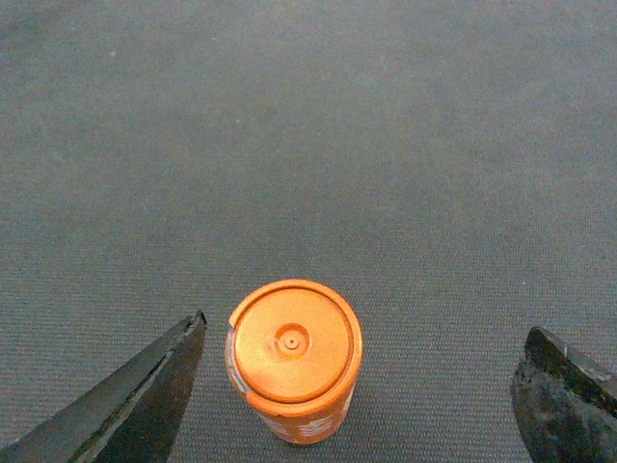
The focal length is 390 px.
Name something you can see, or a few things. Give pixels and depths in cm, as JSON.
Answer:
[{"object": "orange cap", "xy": [294, 348], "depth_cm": 12.7}]

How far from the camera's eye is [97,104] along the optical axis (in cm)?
35.5

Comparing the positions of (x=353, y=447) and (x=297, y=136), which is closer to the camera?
(x=353, y=447)

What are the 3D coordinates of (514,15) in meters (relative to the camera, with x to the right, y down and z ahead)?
(0.238, -0.269, 0.463)

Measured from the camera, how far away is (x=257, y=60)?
0.402 m

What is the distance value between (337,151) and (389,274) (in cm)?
11.8

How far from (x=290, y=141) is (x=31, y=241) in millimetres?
197

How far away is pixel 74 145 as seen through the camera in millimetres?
320

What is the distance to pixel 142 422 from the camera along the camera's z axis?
73mm

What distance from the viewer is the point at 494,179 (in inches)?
11.32

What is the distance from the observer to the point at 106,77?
384 millimetres

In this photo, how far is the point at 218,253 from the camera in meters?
0.248

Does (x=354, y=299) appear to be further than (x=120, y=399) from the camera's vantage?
Yes

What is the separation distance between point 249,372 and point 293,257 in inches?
5.04

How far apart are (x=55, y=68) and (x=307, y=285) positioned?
1.368ft

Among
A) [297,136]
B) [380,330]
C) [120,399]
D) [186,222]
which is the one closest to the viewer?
[120,399]

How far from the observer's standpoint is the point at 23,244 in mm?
256

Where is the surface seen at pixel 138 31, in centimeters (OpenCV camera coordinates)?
(-20.5, -24.2, 44.6)
